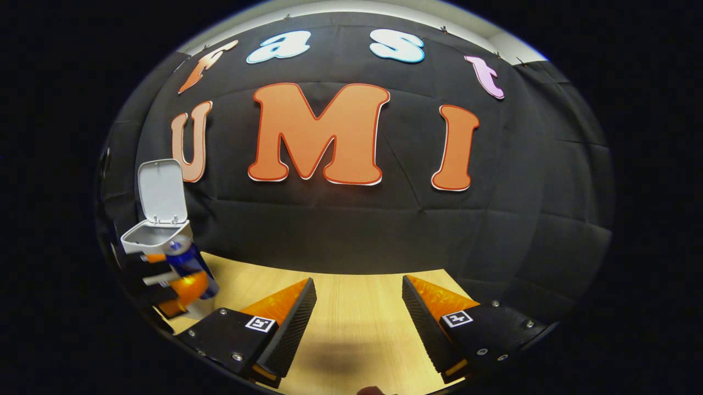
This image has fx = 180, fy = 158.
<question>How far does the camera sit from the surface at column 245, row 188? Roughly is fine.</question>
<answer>47 cm</answer>
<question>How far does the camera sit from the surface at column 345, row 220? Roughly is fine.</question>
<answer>52 cm</answer>
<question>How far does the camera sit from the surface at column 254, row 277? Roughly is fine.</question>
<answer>55 cm</answer>
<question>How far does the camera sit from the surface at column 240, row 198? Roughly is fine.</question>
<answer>48 cm</answer>
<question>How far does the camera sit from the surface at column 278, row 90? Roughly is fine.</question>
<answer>37 cm</answer>
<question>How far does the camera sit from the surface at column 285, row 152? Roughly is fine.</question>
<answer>43 cm</answer>
